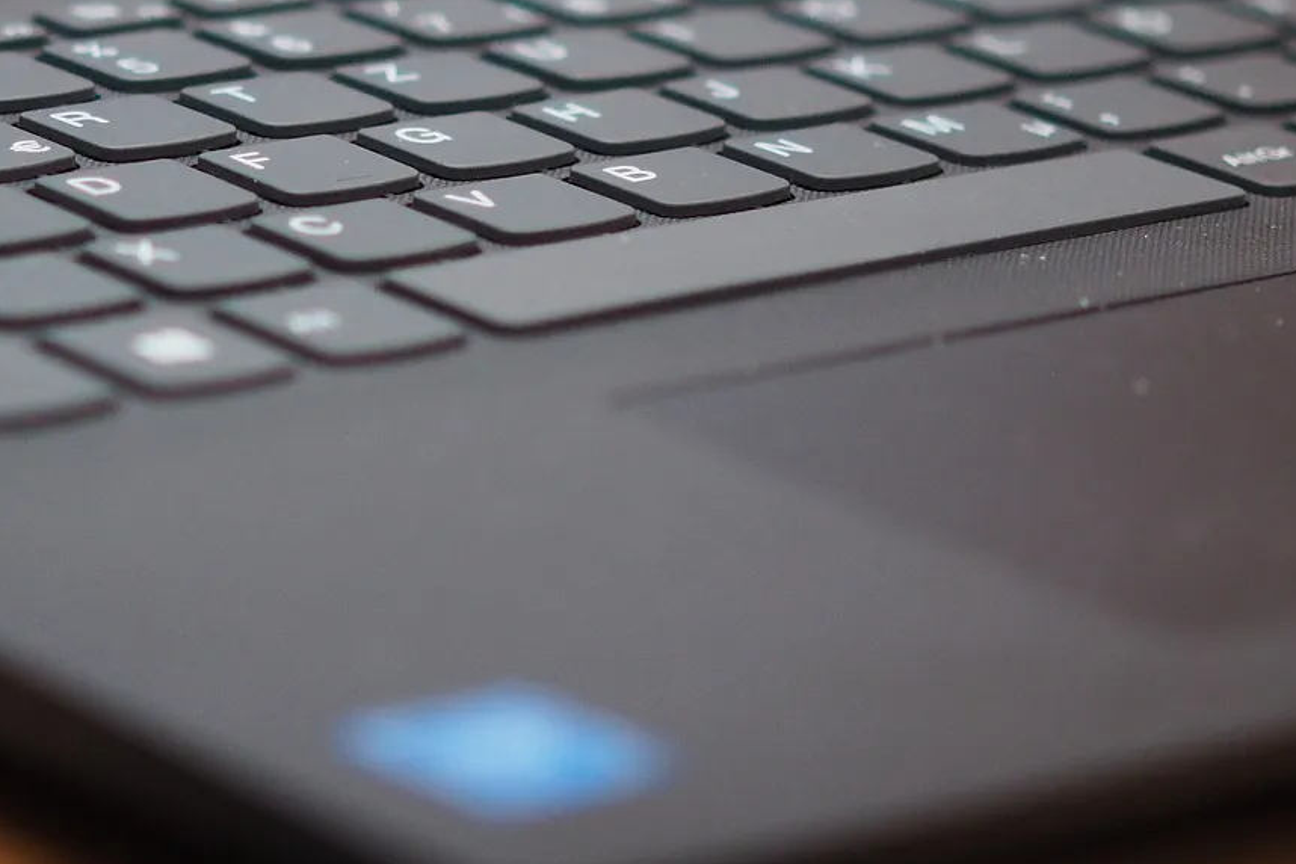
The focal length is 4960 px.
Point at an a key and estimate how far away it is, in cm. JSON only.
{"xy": [814, 243], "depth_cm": 44.9}
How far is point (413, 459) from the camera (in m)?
0.399
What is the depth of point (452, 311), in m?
0.428
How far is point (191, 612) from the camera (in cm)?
37.0
